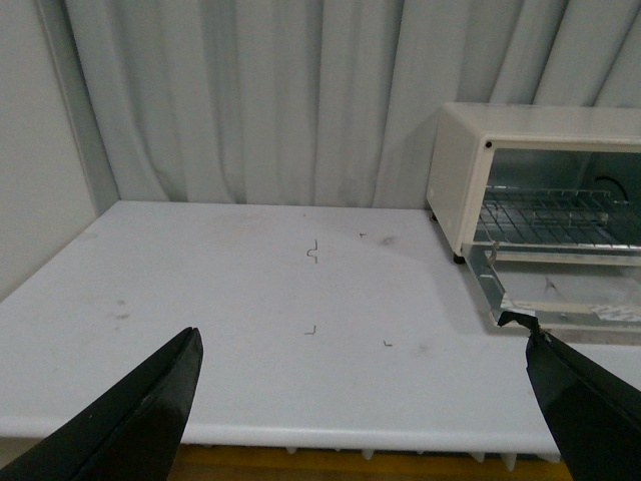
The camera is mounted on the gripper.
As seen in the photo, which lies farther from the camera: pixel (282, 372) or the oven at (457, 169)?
The oven at (457, 169).

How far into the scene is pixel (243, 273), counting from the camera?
56.1 cm.

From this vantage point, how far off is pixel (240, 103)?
63.3 cm.

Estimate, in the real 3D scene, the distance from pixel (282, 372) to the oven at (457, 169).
34.9 cm.

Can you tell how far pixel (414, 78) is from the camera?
59.9 cm.

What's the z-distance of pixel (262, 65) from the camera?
59.7 cm.

